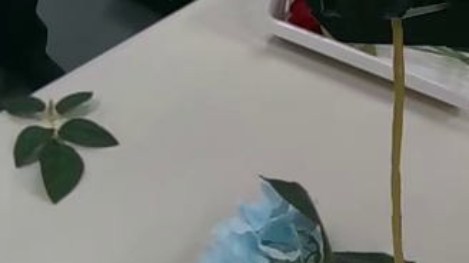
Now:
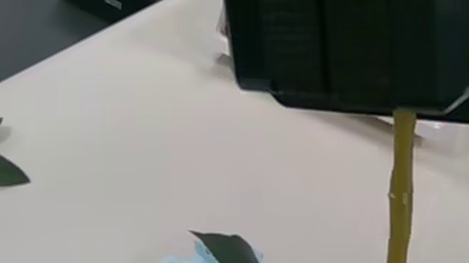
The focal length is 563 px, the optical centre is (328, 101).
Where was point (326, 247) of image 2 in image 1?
[371, 200]
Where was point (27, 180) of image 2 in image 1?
[117, 143]
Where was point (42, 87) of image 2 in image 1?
[121, 67]
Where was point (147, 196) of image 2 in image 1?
[216, 156]
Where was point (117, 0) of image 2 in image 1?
out of view
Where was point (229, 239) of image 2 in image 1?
[290, 185]
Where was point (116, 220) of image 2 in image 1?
[192, 175]
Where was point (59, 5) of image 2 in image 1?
out of view
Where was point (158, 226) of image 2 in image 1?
[226, 181]
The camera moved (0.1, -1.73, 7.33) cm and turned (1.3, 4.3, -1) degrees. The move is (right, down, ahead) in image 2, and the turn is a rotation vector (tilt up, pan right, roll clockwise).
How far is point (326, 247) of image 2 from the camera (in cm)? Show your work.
Match in image 1: (371, 200)
Lens distortion: small
Without the rotation = (371, 200) rotated by (-1.3, -4.3, 1) degrees = (327, 213)
Parallax in y = 213 − 247 = -34 px
Pixels from centre = 213 − 101 = 112 px
Depth = (focal length × move down − pixels from centre × move ahead) ÷ parallax = (563 × (-1.73) − 112 × 7.33) ÷ (-34) = (-973.99 − 820.96) ÷ (-34) = -1794.95 ÷ (-34) = 52.8 cm
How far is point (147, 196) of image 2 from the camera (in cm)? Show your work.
Match in image 1: (216, 156)
Lens distortion: small
Without the rotation = (216, 156) rotated by (-1.3, -4.3, 1) degrees = (170, 168)
Parallax in y = 168 − 196 = -28 px
Pixels from centre = 168 − 101 = 67 px
Depth = (focal length × move down − pixels from centre × move ahead) ÷ parallax = (563 × (-1.73) − 67 × 7.33) ÷ (-28) = (-973.99 − 491.11) ÷ (-28) = -1465.1 ÷ (-28) = 52.3 cm
